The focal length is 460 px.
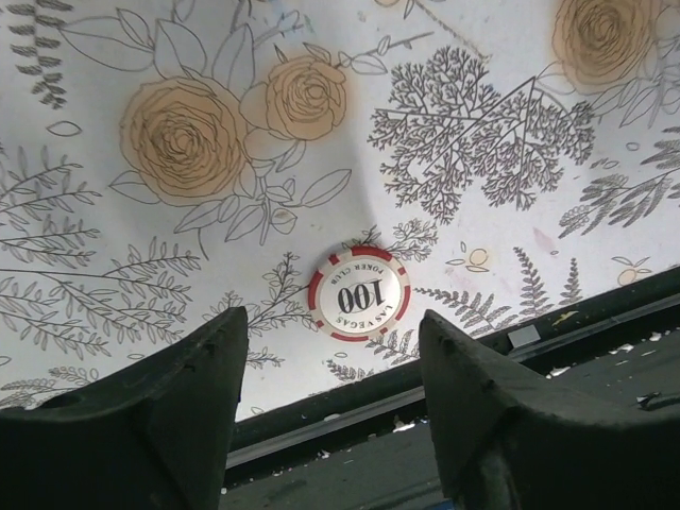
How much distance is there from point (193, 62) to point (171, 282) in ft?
0.245

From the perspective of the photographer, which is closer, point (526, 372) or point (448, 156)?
point (526, 372)

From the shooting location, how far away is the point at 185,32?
13.6 centimetres

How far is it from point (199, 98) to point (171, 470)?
109 mm

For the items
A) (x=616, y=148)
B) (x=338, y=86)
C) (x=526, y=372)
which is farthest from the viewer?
(x=616, y=148)

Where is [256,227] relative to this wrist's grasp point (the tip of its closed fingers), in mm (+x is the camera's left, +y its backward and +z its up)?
(26, -13, 30)

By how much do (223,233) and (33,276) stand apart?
0.066m

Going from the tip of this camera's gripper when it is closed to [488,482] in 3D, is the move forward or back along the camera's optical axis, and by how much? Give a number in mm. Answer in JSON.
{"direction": "back", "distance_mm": 72}

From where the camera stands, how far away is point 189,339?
4.42 inches

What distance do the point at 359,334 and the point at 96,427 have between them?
137 mm

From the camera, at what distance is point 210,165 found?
151 mm

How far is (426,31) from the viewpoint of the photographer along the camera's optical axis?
0.484ft

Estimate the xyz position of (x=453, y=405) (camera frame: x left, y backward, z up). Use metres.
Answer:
(-0.025, -0.099, -0.033)

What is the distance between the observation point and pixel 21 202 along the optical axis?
14.5cm

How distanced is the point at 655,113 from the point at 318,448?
196 millimetres

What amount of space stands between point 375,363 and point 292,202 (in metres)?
0.079

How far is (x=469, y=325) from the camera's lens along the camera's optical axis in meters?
0.195

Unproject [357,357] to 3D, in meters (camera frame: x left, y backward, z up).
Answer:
(-0.007, -0.191, -0.043)

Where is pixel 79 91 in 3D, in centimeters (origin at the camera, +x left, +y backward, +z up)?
(7.9, -13.6, 4.9)

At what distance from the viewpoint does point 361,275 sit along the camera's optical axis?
6.94 inches

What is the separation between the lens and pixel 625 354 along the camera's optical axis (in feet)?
0.709

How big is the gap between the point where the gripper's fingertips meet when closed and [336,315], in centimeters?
3.2

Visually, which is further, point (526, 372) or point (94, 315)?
point (94, 315)

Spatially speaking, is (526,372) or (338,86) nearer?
(526,372)

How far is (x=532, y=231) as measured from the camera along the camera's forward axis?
18.3 cm

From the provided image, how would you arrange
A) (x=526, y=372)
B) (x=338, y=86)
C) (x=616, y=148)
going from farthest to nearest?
1. (x=616, y=148)
2. (x=338, y=86)
3. (x=526, y=372)

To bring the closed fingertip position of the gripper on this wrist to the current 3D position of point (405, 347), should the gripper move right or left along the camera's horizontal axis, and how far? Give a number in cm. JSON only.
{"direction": "right", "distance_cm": 3.1}
